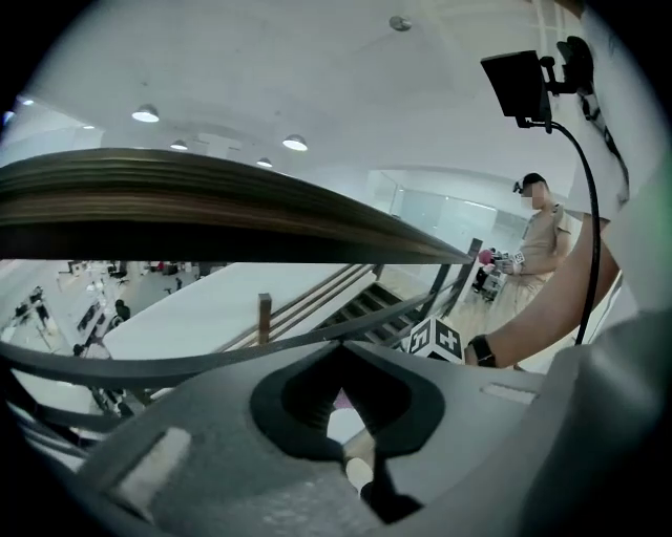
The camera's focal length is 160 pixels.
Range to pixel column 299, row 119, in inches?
Its depth is about 127in.
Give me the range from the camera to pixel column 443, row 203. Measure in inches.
Depth: 135in.
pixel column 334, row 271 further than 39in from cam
yes
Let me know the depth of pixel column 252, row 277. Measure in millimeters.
1619mm or so.
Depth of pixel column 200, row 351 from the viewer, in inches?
56in or so.
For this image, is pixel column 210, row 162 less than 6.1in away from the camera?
yes
